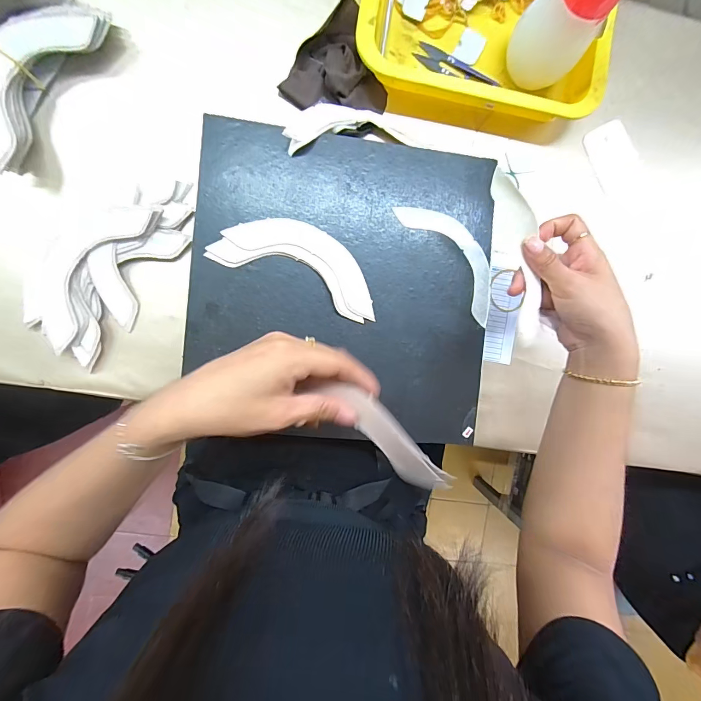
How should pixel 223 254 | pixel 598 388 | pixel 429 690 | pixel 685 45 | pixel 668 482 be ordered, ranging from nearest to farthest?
pixel 429 690 → pixel 598 388 → pixel 223 254 → pixel 685 45 → pixel 668 482

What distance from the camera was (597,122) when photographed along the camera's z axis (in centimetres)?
40.6

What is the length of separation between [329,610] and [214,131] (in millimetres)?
401

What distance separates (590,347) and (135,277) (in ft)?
1.43

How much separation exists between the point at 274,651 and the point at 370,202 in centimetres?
35.8

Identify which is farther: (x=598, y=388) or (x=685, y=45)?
(x=685, y=45)

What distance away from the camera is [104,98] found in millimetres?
355

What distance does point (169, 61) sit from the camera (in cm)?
35.8

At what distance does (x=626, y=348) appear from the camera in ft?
0.94

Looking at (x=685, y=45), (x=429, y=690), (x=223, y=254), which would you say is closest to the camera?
(x=429, y=690)

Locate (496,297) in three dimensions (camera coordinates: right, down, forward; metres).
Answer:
(0.164, -0.060, 0.401)

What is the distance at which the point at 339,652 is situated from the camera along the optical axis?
0.19m

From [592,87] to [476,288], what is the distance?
0.763 feet

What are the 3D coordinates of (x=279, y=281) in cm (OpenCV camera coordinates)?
(-7.2, -7.0, 35.9)

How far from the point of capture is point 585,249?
307 millimetres

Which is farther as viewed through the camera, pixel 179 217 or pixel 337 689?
pixel 179 217

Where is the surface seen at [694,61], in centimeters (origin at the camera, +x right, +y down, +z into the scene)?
(39.7, -33.3, 41.1)

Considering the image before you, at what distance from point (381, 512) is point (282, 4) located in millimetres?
538

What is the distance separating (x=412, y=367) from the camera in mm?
376

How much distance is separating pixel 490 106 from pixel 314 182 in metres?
0.21

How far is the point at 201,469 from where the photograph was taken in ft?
1.30

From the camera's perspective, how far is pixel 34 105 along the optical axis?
33.8 centimetres

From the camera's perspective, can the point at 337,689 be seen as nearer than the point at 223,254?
Yes
